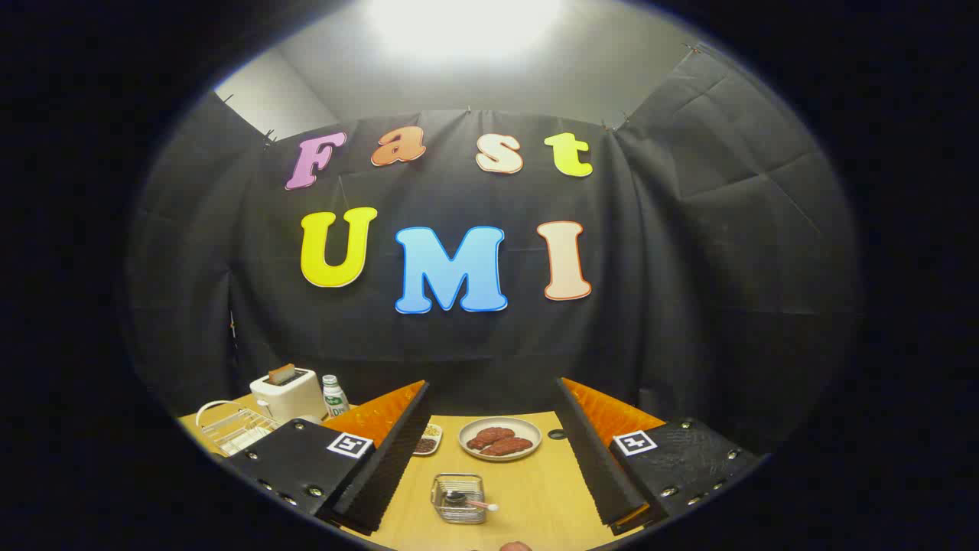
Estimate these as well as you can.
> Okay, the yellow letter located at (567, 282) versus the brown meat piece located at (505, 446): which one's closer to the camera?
Pretty sure it's the brown meat piece.
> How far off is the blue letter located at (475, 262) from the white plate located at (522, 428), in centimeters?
About 55.7 cm apart.
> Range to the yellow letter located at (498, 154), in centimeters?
78.7 cm or so.
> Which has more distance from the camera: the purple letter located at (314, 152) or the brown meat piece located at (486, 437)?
The purple letter, by depth.
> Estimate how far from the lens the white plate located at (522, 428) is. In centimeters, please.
The depth is 54.3 cm.
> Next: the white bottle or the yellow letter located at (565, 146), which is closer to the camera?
The white bottle is nearer the lens.
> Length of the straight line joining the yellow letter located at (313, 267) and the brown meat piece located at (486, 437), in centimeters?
It's about 78.8 cm.
